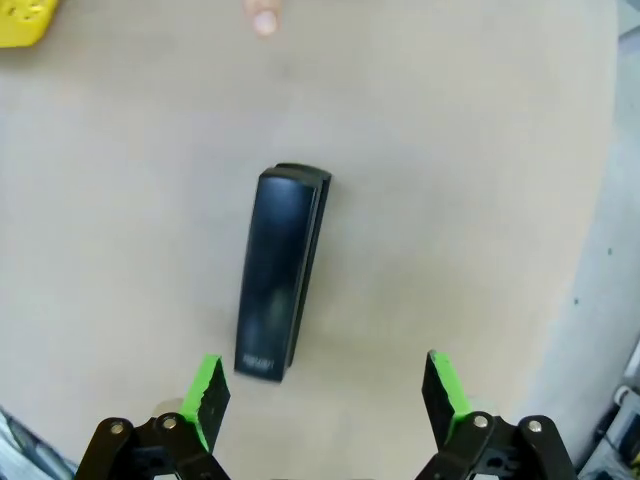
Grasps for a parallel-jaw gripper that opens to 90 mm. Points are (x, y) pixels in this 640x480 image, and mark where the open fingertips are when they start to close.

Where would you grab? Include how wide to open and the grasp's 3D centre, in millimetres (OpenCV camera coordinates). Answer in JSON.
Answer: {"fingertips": [[234, 267], [325, 287]], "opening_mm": 50, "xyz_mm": [-22, 14, 194]}

